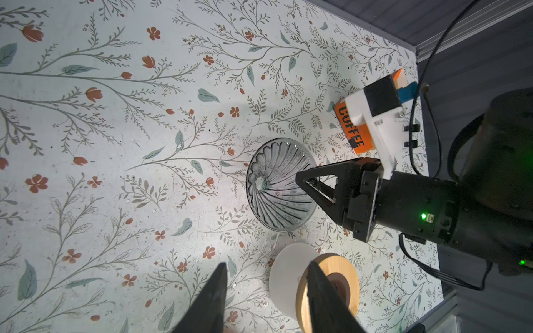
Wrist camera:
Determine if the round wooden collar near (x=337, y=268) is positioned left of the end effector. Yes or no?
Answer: No.
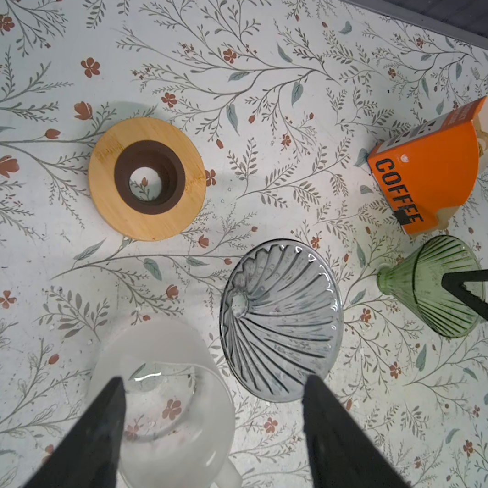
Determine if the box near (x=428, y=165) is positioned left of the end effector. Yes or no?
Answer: No.
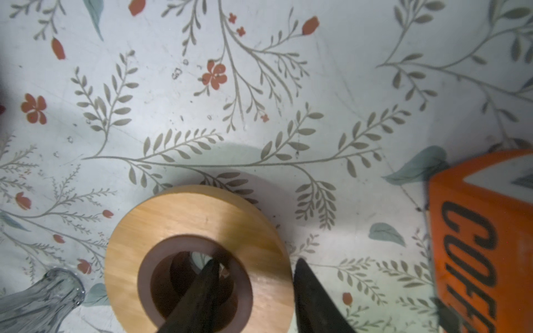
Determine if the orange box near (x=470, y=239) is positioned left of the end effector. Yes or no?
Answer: No.
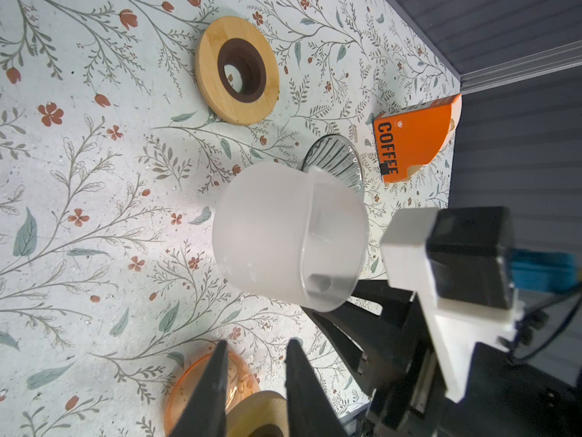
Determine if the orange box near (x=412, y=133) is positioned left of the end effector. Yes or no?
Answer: No.
